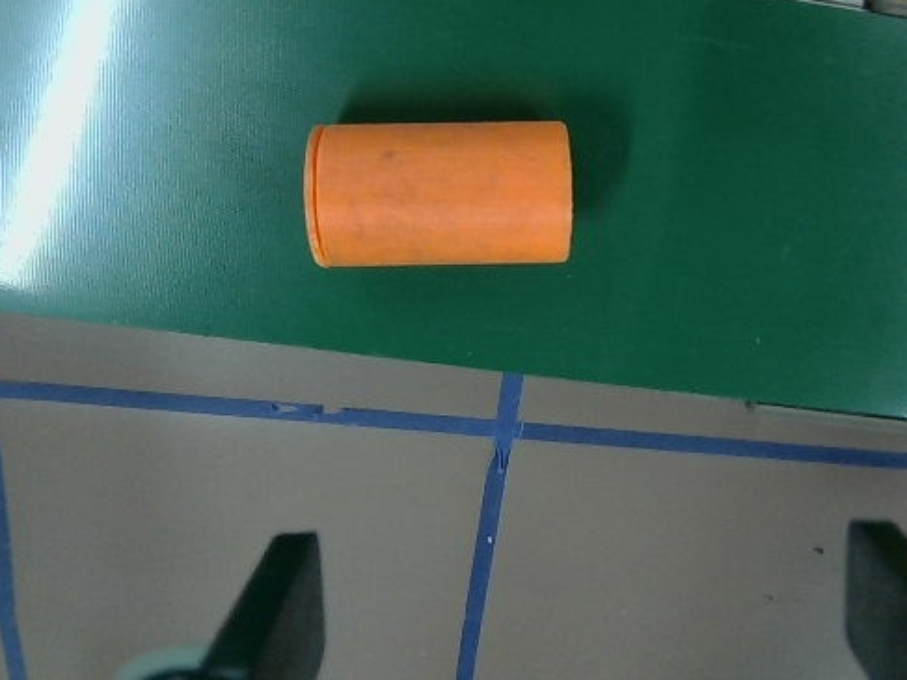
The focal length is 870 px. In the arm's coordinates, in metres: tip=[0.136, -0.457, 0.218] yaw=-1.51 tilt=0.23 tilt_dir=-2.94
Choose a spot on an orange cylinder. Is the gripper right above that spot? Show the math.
Orange cylinder: pixel (395, 194)
Spot straight below the gripper: (532, 251)
Offset right in the picture ≈ -0.043 m
Offset up in the picture ≈ 0.033 m
Picture right, in the arm's axes = (cos(yaw), sin(yaw)) = (cos(-1.51), sin(-1.51)) = (0.061, -0.998)
Picture up, in the arm's axes = (-sin(yaw), cos(yaw)) = (0.998, 0.061)
Move = offset right · picture right + offset up · picture up = -0.043 · (0.061, -0.998) + 0.033 · (0.998, 0.061) = (0.030, 0.045) m
Goal = tip + move = (0.136, -0.457) + (0.030, 0.045) = (0.166, -0.412) m
Length of the move = √(0.030² + 0.045²) = 0.054 m
Lined up (within 0.02 m)? 0.054 ≥ 0.02, so no
